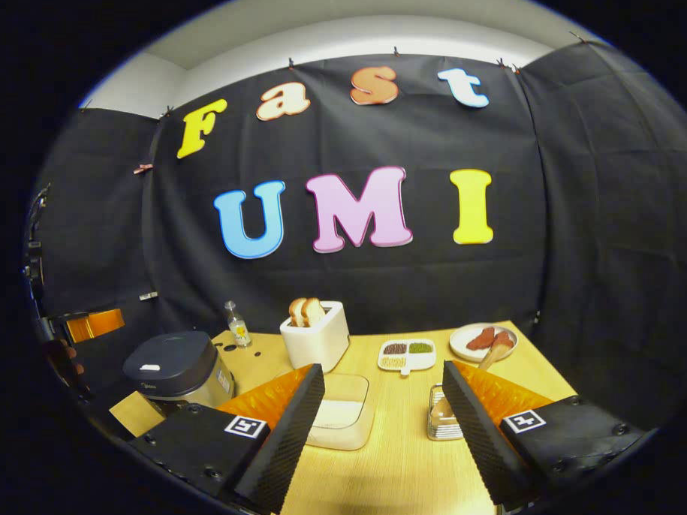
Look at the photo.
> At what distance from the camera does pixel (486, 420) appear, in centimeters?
6.1
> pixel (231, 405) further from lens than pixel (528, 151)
no
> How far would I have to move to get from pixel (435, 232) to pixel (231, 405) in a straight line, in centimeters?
83.4
